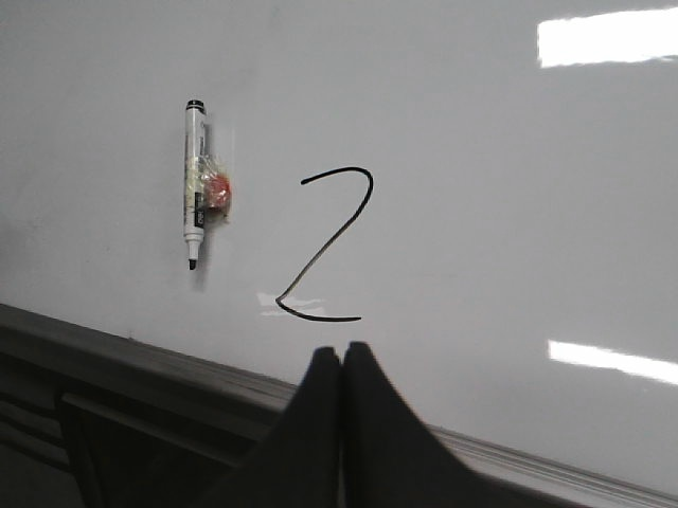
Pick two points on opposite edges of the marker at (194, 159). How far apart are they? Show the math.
True size ≈ 13.5 cm
Edge pixels: (194, 100), (194, 267)
Size in the image = 267 - 100 = 167 px
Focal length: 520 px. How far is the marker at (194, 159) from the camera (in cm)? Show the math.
Depth = focal length · true size / size in the image = 520 · 13.5 / 167 = 42.0 cm
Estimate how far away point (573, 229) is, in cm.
29.7
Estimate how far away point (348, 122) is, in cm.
38.1
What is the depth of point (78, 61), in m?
0.538
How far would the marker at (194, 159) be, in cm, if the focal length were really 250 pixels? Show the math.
Depth = focal length · true size / size in the image = 250 · 13.5 / 167 = 20.2 cm
